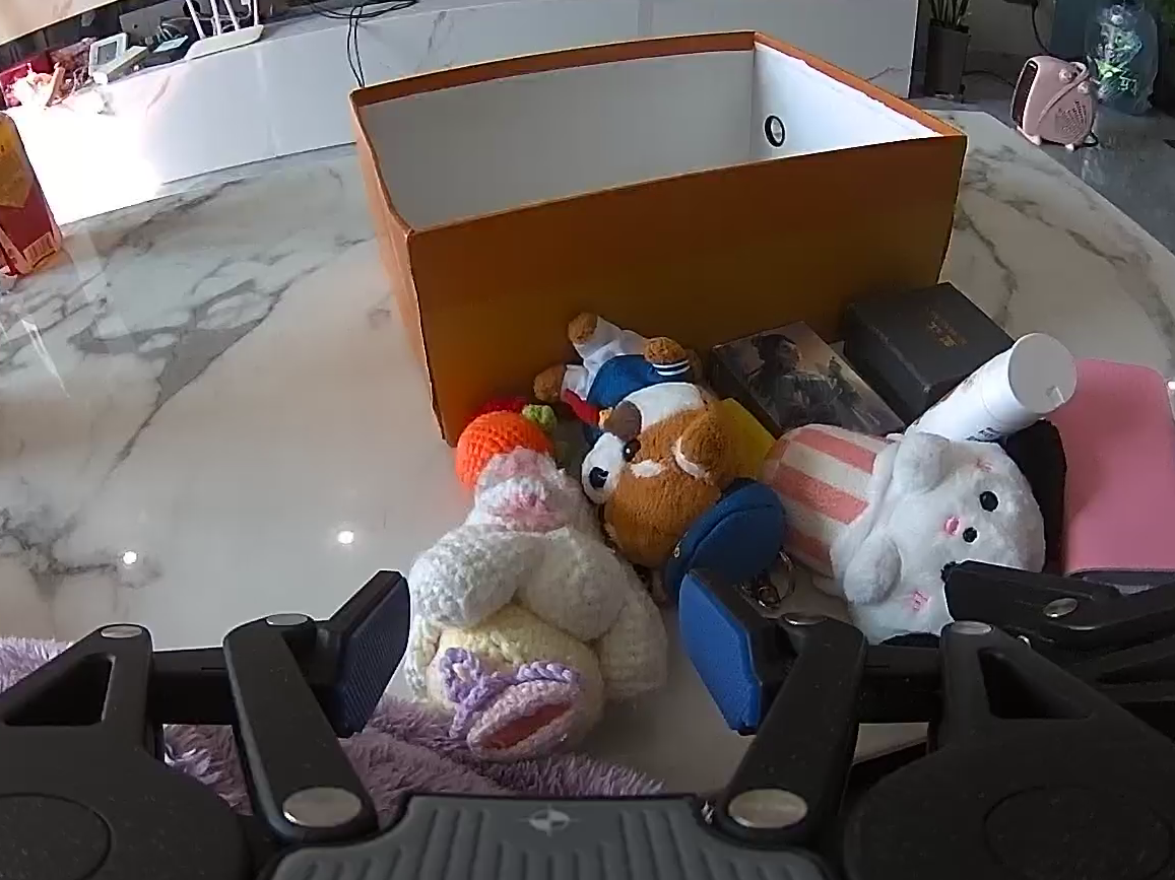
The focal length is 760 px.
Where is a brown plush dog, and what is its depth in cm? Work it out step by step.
Pixel: (660, 463)
Edge pixels: (604, 525), (712, 400)
Span in the image = √((712 - 604)² + (525 - 400)²) = 165 px
Physical span ≈ 5.6 cm
Distance from the camera = focal length × physical span / span in the image = 760 × 5.6 / 165 = 25.8 cm
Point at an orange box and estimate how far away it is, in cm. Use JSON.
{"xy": [695, 188], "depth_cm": 31.1}
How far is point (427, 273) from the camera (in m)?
0.29
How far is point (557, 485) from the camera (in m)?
0.25
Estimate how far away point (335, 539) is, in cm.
32.2
